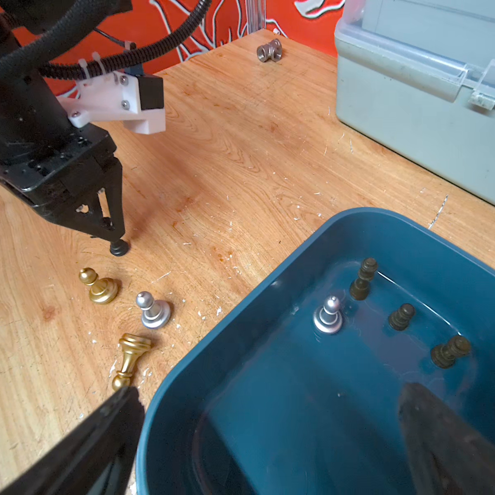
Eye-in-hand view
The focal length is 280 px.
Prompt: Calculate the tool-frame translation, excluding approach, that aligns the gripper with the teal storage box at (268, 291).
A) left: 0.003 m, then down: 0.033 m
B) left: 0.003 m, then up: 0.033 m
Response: A

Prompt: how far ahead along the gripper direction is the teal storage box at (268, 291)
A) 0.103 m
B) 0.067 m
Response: A

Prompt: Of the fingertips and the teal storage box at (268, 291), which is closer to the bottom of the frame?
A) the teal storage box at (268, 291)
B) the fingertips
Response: B

